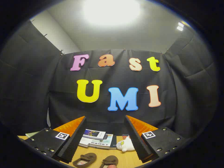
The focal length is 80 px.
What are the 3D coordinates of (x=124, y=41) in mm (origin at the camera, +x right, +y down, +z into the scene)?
(462, -1720, 2288)

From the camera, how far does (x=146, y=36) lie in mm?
1875

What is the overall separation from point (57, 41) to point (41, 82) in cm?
171.8

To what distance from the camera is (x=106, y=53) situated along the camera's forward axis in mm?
1150

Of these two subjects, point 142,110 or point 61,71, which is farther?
point 61,71

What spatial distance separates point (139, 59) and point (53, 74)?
1411 mm

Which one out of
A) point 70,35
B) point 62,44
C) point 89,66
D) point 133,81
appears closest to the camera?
point 133,81

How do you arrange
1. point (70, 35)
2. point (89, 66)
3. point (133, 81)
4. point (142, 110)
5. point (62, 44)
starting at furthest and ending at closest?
point (70, 35)
point (62, 44)
point (89, 66)
point (133, 81)
point (142, 110)

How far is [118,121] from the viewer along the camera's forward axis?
30.51 inches

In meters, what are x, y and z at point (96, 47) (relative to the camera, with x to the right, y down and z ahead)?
(-0.602, -1.675, 2.680)

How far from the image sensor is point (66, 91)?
0.919 metres

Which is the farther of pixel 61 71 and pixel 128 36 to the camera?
pixel 128 36

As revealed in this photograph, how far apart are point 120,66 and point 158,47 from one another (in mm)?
2396

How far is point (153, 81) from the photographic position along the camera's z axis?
0.906m

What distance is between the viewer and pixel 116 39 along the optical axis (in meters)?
2.269

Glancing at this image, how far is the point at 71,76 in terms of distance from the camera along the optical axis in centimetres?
101.1

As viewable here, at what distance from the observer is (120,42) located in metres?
2.334

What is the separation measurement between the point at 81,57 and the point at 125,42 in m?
1.945

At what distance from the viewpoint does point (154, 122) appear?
0.690 meters

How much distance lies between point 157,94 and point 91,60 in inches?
42.98

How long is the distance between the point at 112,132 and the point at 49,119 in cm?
99.2

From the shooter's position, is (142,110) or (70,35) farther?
(70,35)

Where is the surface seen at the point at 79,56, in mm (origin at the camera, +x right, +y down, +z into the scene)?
(-554, -552, 1159)
